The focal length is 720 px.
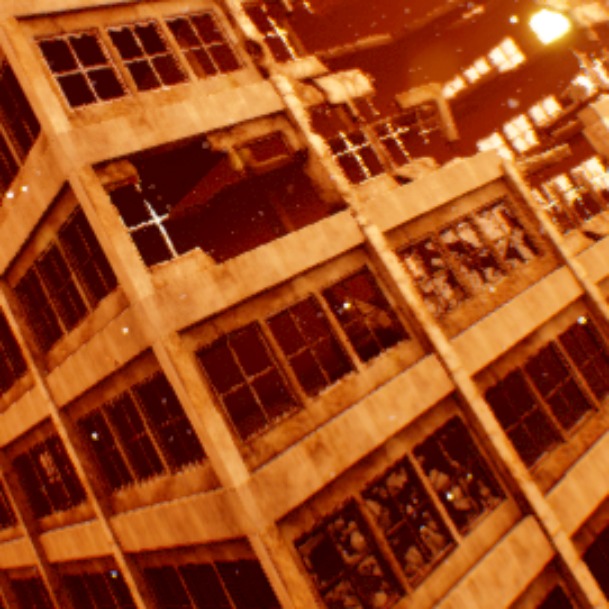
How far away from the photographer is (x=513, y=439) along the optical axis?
744 inches

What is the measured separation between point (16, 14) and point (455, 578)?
38.0 feet

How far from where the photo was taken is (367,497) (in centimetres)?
2011

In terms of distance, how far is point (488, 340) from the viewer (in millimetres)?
14960

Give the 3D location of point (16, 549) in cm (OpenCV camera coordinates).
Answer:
(-803, 673, 1997)

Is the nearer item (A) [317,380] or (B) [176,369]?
(B) [176,369]

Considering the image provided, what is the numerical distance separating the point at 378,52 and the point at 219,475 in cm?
1952

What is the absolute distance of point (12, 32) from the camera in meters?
10.9

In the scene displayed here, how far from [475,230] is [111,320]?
27.2 feet

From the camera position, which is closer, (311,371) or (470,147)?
(311,371)

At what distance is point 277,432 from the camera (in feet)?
38.1

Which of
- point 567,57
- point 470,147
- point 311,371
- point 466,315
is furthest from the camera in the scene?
point 470,147

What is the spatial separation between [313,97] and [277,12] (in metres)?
12.4

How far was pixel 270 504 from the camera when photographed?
36.1 ft

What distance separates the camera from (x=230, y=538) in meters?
11.6

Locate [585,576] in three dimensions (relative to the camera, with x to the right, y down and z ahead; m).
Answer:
(4.45, 4.36, 14.06)

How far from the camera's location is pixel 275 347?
1212cm

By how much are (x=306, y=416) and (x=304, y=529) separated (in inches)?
64.6

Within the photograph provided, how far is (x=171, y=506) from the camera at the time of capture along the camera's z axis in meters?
12.3

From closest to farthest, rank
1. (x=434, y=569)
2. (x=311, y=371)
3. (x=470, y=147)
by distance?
(x=434, y=569)
(x=311, y=371)
(x=470, y=147)

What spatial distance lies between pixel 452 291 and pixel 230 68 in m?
14.6

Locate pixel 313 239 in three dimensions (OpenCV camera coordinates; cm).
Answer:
(10, -122, 1326)
